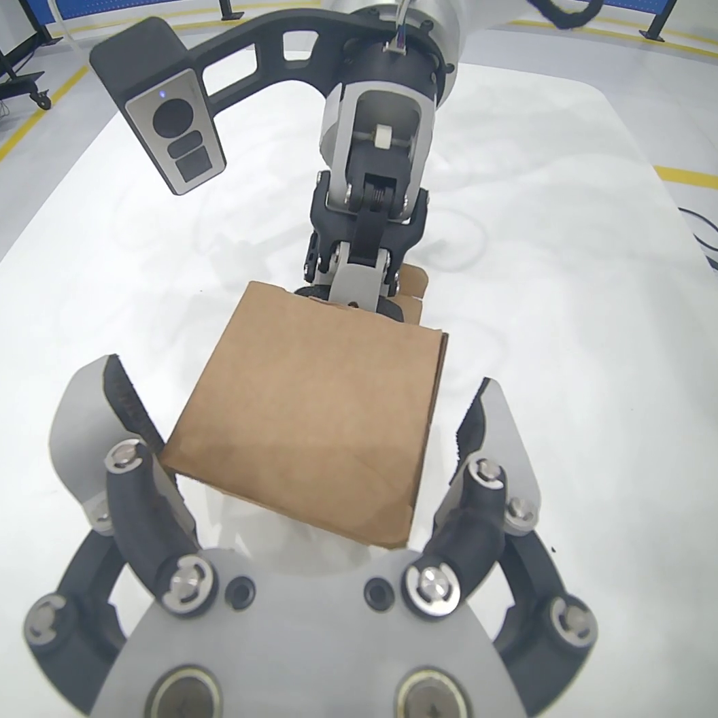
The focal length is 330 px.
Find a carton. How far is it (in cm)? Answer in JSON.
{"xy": [313, 416], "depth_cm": 10.6}
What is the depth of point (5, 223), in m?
1.26
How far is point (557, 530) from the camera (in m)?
0.16
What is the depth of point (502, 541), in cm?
6.9
